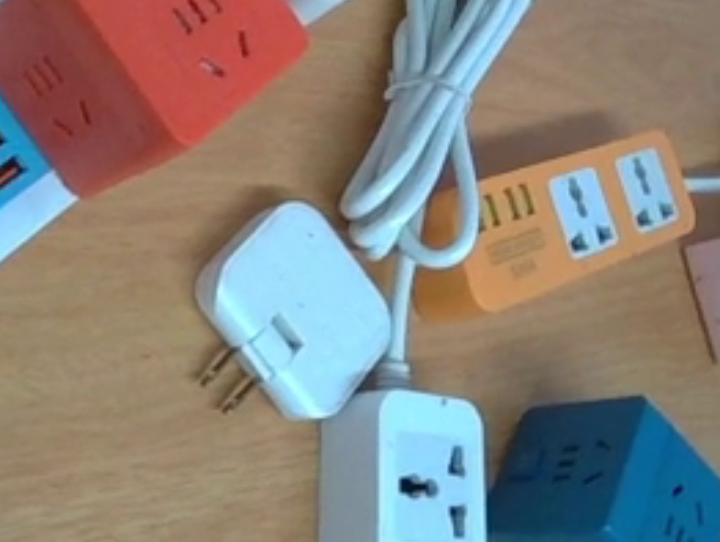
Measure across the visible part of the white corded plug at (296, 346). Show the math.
Physical span ~ 6.6 cm
Edge pixels: (224, 248), (340, 405)
Apparent span = sqrt((340 - 224)**2 + (405 - 248)**2) = 195 px
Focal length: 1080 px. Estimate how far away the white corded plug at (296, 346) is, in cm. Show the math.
Depth = focal length * physical span / apparent span = 1080 * 6.6 / 195 = 36.6 cm
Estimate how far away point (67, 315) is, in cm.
33.2
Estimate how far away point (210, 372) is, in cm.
35.1
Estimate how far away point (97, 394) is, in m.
0.330
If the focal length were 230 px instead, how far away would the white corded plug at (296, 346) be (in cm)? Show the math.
Depth = focal length * physical span / apparent span = 230 * 6.6 / 195 = 7.8 cm
